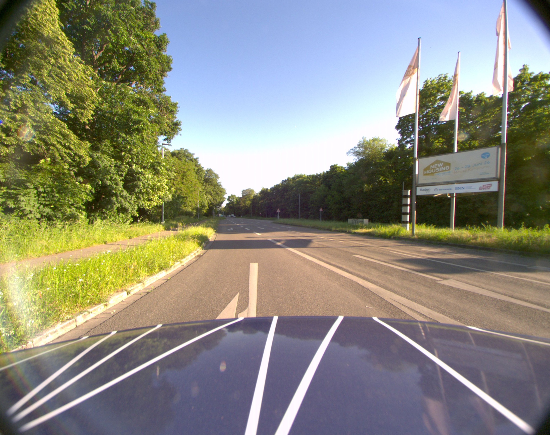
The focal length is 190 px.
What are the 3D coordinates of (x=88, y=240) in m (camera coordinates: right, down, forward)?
(-8.94, 1.01, 9.22)

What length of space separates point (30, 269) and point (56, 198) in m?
5.40

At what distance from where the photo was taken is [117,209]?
13958 mm

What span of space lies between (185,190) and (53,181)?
33107 mm

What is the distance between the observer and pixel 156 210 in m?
18.8

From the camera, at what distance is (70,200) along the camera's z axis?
1060cm

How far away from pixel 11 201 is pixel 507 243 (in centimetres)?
2058

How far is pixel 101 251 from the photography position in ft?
27.4

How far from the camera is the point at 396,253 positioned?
8.04m

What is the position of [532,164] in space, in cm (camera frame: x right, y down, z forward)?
(2544, -542, 1917)

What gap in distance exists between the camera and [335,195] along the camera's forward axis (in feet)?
149

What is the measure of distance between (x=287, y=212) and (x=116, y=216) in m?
60.8

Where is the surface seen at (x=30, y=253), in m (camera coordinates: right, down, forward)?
(-8.27, 1.15, 6.49)

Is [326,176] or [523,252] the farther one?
[326,176]

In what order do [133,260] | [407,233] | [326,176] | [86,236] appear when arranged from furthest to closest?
[326,176]
[407,233]
[86,236]
[133,260]

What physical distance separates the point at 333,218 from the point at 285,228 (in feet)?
85.0

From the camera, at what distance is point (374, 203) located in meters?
33.4

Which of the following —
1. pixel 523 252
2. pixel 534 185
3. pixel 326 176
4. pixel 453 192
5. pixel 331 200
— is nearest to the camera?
pixel 523 252

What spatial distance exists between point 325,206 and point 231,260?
146 feet

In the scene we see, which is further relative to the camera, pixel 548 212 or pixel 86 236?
pixel 548 212

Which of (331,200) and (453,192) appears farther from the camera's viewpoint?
(331,200)

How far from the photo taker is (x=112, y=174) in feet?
41.7

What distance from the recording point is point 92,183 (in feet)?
39.4
